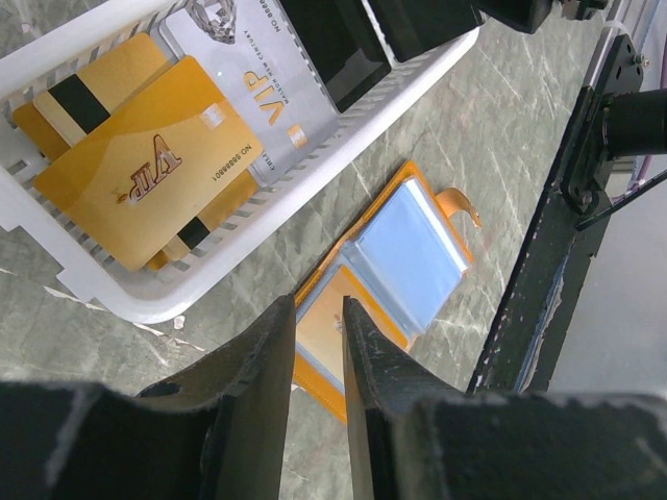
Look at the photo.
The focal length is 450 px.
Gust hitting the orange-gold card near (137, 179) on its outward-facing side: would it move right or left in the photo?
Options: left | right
right
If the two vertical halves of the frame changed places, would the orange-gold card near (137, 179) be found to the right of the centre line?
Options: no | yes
yes
